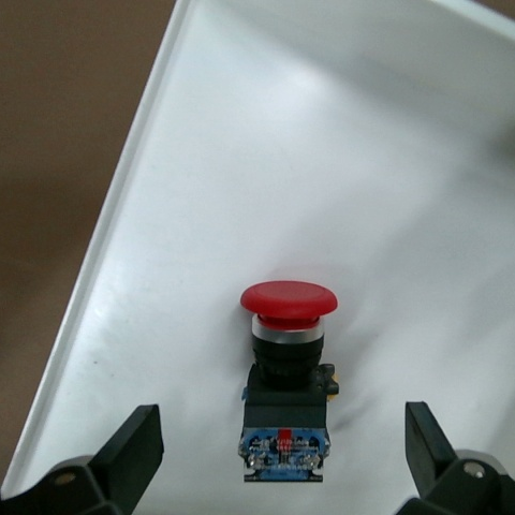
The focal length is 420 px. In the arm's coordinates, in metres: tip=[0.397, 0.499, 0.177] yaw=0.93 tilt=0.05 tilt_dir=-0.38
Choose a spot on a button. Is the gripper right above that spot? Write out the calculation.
Button: at (285, 377)
Going straight down, the gripper lands at: (283, 402)
Error right in the picture ≈ 0.001 m
Error up in the picture ≈ 0.012 m
Picture right, in the arm's axes = (cos(yaw), sin(yaw)) = (cos(0.93), sin(0.93)) = (0.598, 0.802)
Picture up, in the arm's axes = (-sin(yaw), cos(yaw)) = (-0.802, 0.598)
Move = error right * picture right + error up * picture up = 0.001 * (0.598, 0.802) + 0.012 * (-0.802, 0.598) = (-0.009, 0.008) m
Target = tip + move = (0.397, 0.499) + (-0.009, 0.008) = (0.388, 0.507) m
Length of the move = sqrt((-0.009)^2 + 0.008^2) = 0.012 m
Lined up (within 0.02 m)? 0.012 < 0.02, so yes
